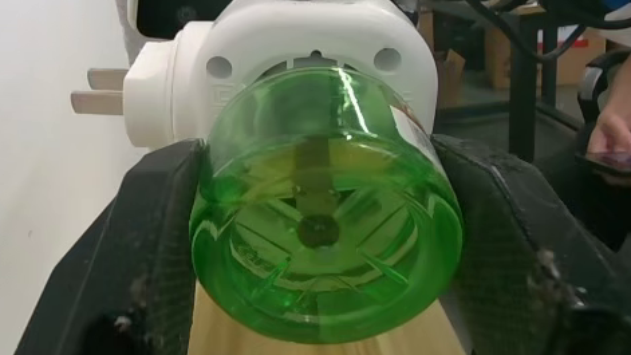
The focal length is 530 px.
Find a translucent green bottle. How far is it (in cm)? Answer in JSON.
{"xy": [326, 220], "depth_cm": 8.2}
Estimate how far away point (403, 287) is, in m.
0.08
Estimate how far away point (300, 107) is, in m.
0.09
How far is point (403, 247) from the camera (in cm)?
8.2
